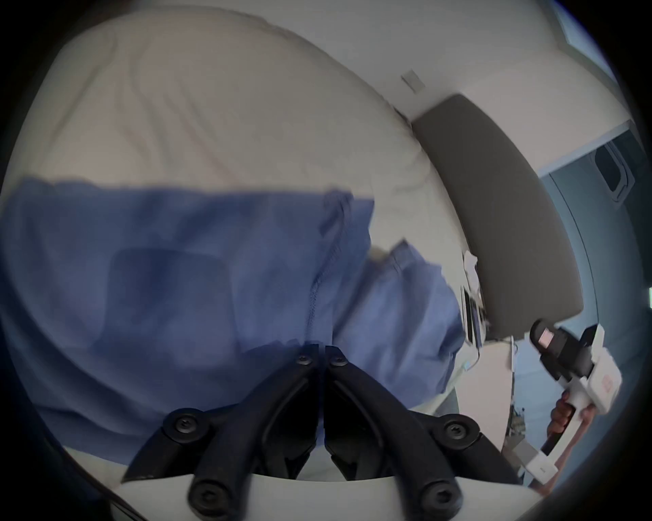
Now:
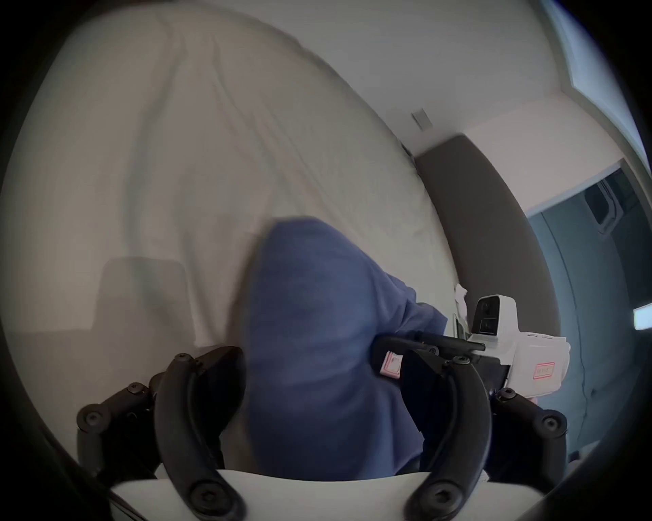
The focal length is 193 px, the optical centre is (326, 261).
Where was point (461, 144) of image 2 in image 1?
[459, 104]
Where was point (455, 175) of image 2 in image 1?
[456, 135]
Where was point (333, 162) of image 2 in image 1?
[253, 103]
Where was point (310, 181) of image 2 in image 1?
[195, 123]
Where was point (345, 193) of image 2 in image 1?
[259, 129]
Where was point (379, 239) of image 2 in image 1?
[316, 181]
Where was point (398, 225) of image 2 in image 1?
[366, 171]
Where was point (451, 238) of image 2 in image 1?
[457, 203]
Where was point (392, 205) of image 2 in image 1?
[358, 150]
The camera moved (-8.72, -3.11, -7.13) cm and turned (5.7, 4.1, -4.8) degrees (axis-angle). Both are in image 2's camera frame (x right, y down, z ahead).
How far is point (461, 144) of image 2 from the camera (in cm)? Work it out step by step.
In image 1: (459, 104)
Lens distortion: too large to triangulate
Estimated depth ≈ 101.9 cm
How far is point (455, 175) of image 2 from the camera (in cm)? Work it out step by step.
In image 1: (456, 135)
Lens distortion: too large to triangulate
Estimated depth ≈ 101.9 cm
